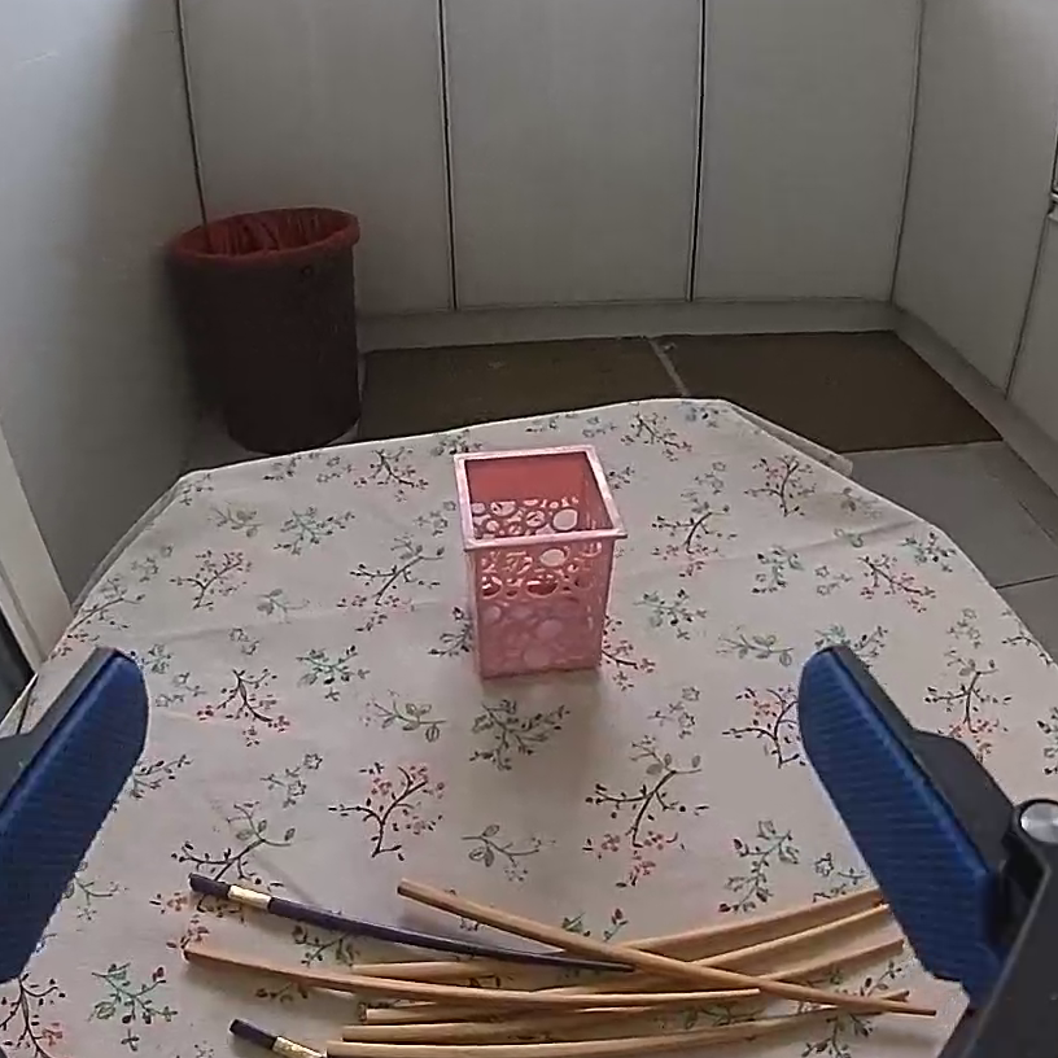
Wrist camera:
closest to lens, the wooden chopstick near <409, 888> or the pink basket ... wooden chopstick
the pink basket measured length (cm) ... 11.9
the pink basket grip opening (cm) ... 7.0
